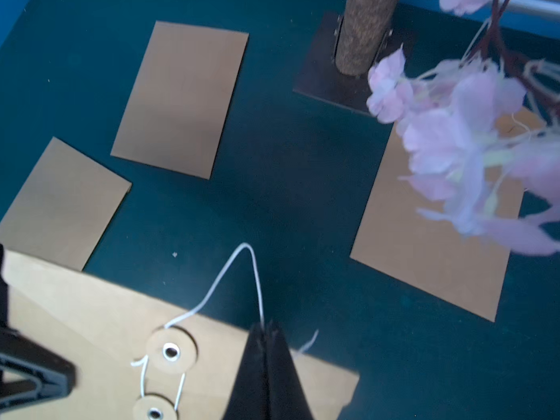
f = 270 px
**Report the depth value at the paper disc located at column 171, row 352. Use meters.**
Roughly 0.130 meters.

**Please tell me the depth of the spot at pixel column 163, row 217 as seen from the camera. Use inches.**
Close to 15.4 inches.

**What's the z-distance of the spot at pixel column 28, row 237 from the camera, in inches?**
Around 15.8 inches.

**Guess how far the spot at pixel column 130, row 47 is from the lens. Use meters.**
About 0.442 meters.

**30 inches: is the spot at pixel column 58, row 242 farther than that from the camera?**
no

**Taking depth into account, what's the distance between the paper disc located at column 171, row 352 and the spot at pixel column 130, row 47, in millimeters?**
Just about 505 millimeters.

